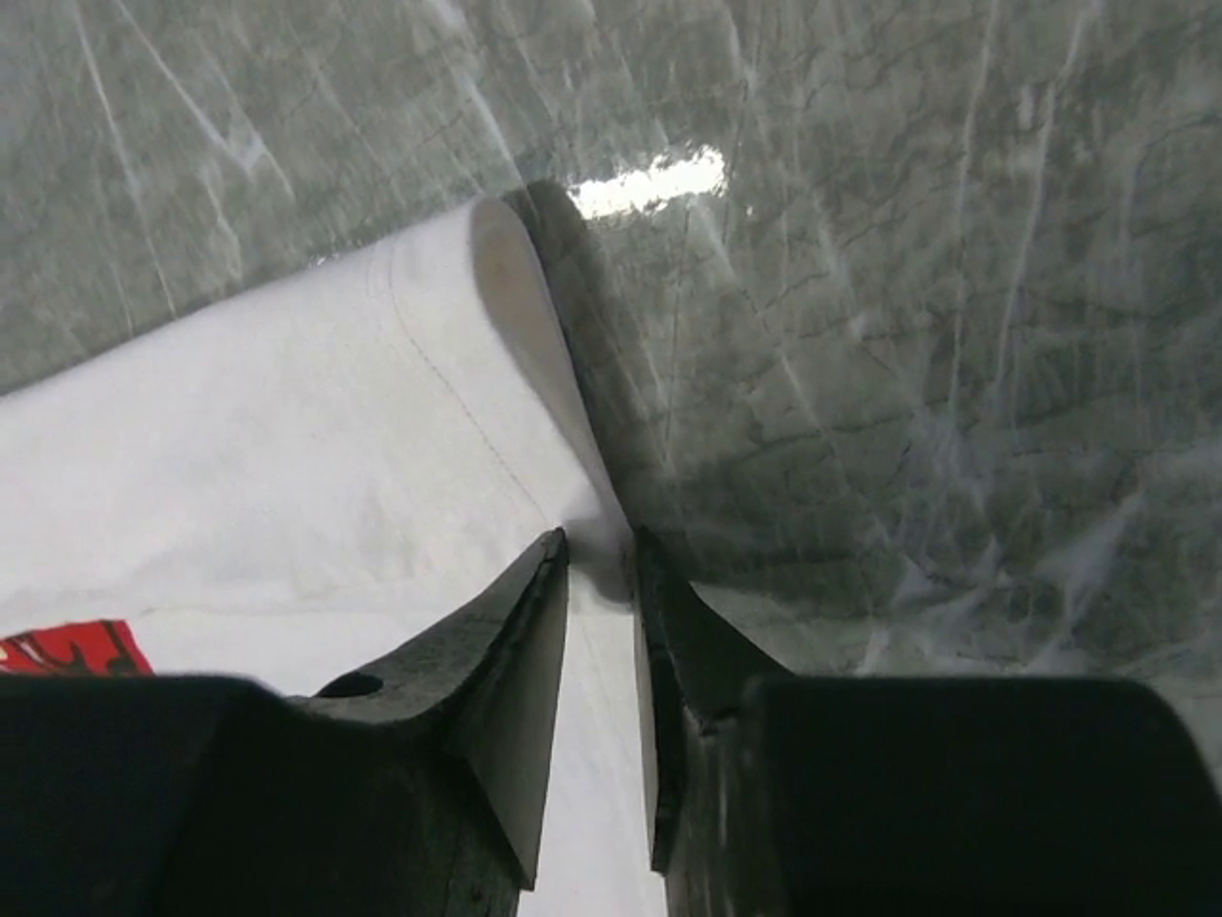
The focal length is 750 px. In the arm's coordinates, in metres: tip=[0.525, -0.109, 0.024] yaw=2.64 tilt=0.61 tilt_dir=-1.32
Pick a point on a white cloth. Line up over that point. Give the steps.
White cloth: pixel (287, 478)
Spot straight below the gripper: (601, 544)
Error right in the image ≈ -0.085 m
Error up in the image ≈ -0.002 m
Image right, in the arm's axes = (cos(yaw), sin(yaw)) = (cos(2.64), sin(2.64)) = (-0.877, 0.481)
Image up, in the arm's axes = (-sin(yaw), cos(yaw)) = (-0.481, -0.877)
Move = error right × image right + error up × image up = -0.085 × (-0.877, 0.481) + (-0.002) × (-0.481, -0.877) = (0.076, -0.039) m
Target = tip + move = (0.525, -0.109) + (0.076, -0.039) = (0.601, -0.148) m
Length of the move = √(0.076² + (-0.039)²) = 0.085 m
Lined up already (within 0.02 m)? 0.085 ≥ 0.02, so no
